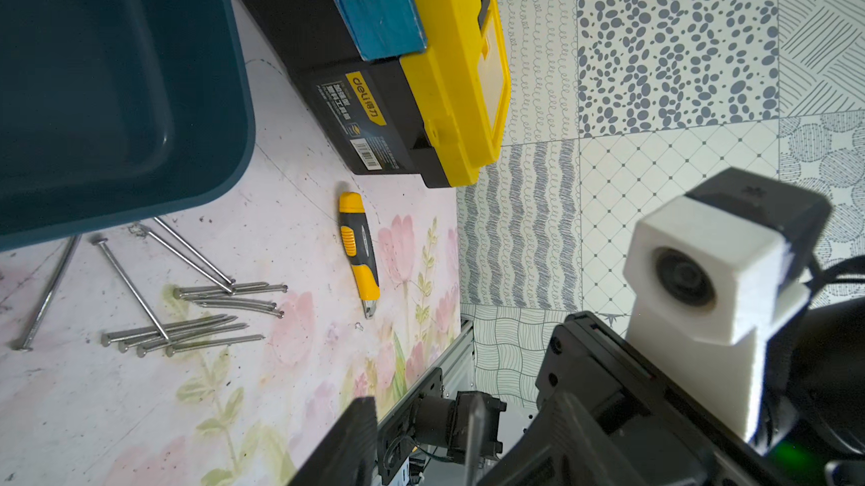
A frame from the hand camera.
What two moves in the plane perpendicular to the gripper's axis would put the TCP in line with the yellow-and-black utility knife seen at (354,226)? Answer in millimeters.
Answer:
left by 124; down by 89
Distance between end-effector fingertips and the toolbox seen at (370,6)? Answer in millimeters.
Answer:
249
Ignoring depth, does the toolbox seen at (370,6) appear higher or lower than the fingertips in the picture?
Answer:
higher
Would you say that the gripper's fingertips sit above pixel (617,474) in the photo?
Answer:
yes
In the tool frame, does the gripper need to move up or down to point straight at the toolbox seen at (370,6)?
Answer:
up
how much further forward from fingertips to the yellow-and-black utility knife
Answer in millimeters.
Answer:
281
